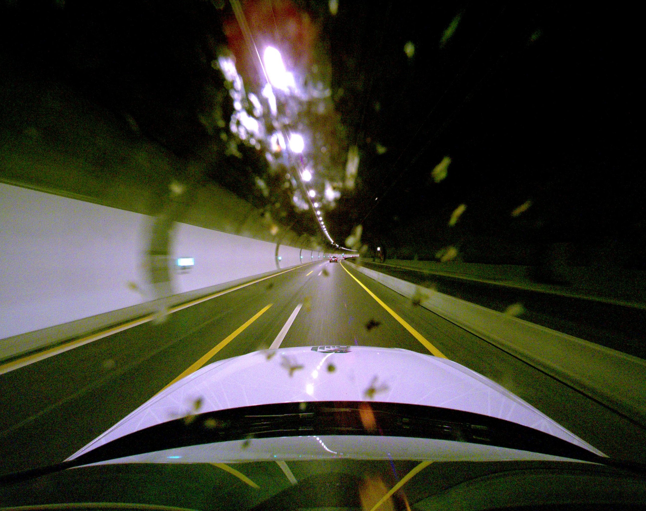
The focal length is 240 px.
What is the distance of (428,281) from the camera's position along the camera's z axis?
1391 centimetres

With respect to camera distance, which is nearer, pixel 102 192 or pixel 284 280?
pixel 102 192

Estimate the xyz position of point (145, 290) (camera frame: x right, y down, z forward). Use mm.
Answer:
(-6355, 1259, 8456)

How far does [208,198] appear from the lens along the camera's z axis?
37.1ft

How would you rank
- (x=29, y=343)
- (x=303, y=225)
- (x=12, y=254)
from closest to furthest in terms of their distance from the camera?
1. (x=29, y=343)
2. (x=12, y=254)
3. (x=303, y=225)

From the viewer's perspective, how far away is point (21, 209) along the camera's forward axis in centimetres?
510

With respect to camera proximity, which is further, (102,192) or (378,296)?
(378,296)

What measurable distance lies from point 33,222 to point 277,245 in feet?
76.9

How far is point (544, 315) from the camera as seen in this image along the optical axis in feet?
19.2

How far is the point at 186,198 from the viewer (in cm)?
993

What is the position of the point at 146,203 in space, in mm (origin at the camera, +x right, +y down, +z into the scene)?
(-6154, -1700, 8215)

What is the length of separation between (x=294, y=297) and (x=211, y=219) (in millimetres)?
6986

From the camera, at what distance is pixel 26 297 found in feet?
17.0

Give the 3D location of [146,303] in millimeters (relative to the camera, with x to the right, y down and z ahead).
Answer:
(-6093, 1636, 8146)

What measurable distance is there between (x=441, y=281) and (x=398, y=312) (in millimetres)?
8829

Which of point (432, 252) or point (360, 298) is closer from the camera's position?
point (360, 298)

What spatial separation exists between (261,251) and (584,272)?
21.3m

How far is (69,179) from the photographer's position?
5.74m

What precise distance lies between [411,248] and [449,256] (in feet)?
32.8

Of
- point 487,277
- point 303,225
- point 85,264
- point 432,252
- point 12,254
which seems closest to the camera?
point 12,254

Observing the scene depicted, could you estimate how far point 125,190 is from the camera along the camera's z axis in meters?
7.25

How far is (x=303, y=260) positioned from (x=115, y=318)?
47.3 meters

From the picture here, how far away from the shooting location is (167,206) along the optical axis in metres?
9.21
